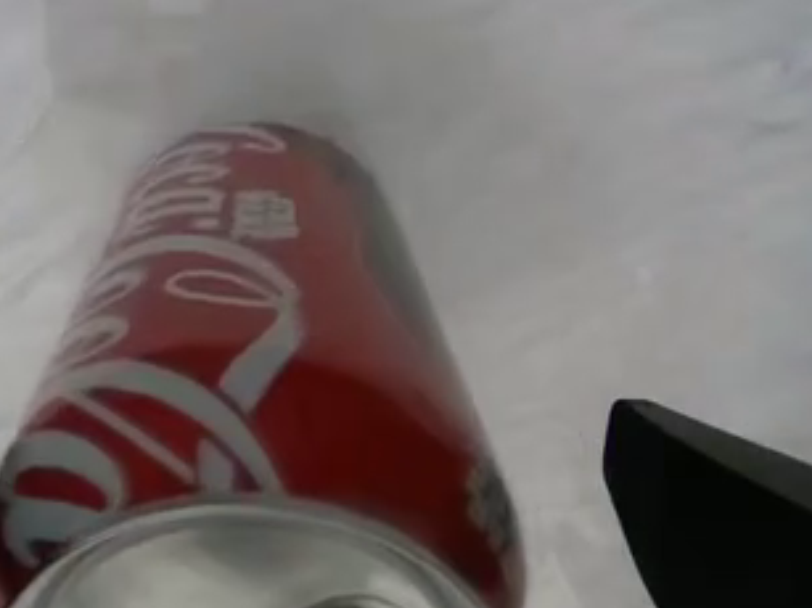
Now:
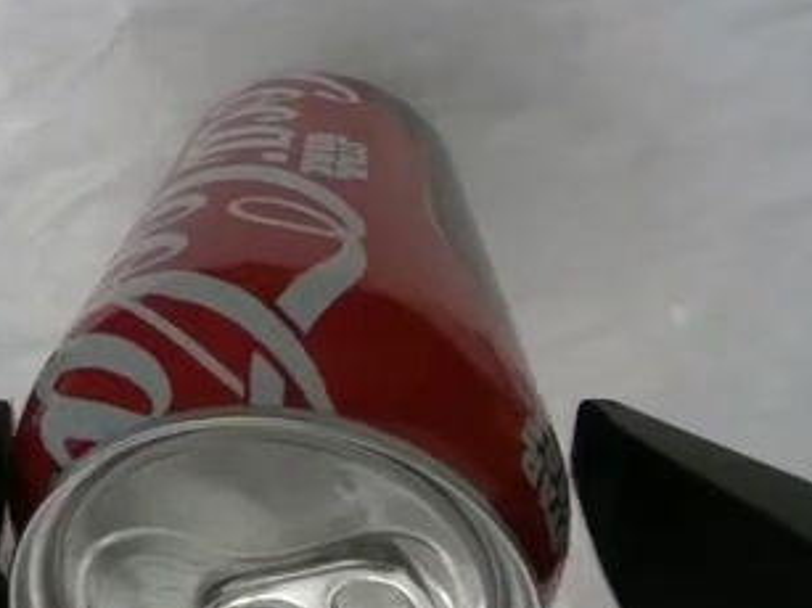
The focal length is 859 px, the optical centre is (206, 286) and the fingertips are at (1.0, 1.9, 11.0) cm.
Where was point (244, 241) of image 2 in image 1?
[182, 322]
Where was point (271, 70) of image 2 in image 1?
[201, 113]
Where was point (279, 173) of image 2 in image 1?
[211, 241]
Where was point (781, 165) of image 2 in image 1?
[694, 152]
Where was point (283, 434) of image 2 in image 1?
[236, 518]
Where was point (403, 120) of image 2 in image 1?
[330, 164]
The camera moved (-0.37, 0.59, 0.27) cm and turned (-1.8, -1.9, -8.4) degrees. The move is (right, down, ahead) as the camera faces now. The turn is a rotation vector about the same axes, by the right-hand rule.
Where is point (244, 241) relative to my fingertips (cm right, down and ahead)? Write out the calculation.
In image 1: (182, 322)
Lens distortion: small
Corrected for the turn = (182, 322) rotated by (1.8, 1.9, 8.4) degrees = (207, 293)
Disparity in y = 293 - 241 = 52 px
Pixels from centre = 293 - 286 = 7 px
Depth = (focal length × move down - pixels from centre × move ahead) / disparity = (859 × 0.59 - 7 × 0.27) / 52 = (506.81 - 1.89) / 52 = 504.92 / 52 = 9.7 cm
Right of the camera = (x - centre x) × depth / focal length = (244 - 206) × 9.7 / 859 = 0.4 cm
Down from the camera = (y - centre y) × depth / focal length = (241 - 286) × 9.7 / 859 = -0.5 cm
From the fingertips = (right, down, depth) - fingertips = (0.4, -0.5, 9.7) - (1.0, 1.9, 11.0) = (-0.6, -2.4, -1.3) cm
Between the fingers? no
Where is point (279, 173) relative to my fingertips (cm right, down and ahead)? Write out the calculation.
In image 1: (211, 241)
Lens distortion: small
Corrected for the turn = (211, 241) rotated by (1.8, 1.9, 8.4) degrees = (248, 217)
Disparity in y = 217 - 173 = 44 px
Pixels from centre = 217 - 286 = -69 px
Depth = (focal length × move down - pixels from centre × move ahead) / disparity = (859 × 0.59 - (-69) × 0.27) / 44 = (506.81 - (-18.63)) / 44 = 525.44 / 44 = 11.9 cm
Right of the camera = (x - centre x) × depth / focal length = (279 - 206) × 11.9 / 859 = 1.0 cm
Down from the camera = (y - centre y) × depth / focal length = (173 - 286) × 11.9 / 859 = -1.6 cm
From the fingertips = (right, down, depth) - fingertips = (1.0, -1.6, 11.9) - (1.0, 1.9, 11.0) = (0.0, -3.5, 0.9) cm
Between the fingers? no
